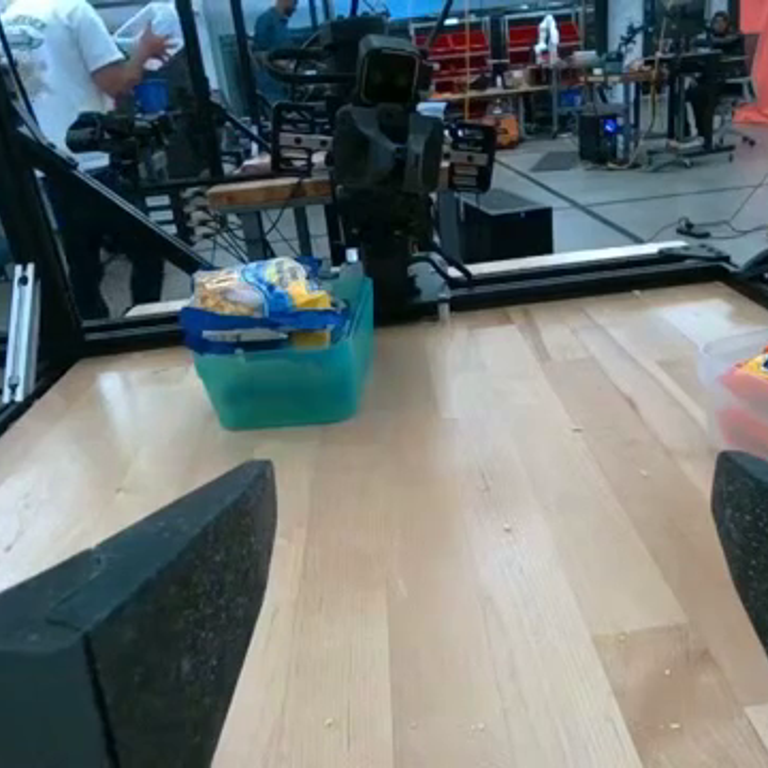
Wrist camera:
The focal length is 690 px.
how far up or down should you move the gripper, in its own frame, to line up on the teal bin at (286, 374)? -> down 12.7 centimeters
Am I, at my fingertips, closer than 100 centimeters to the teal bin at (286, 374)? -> yes
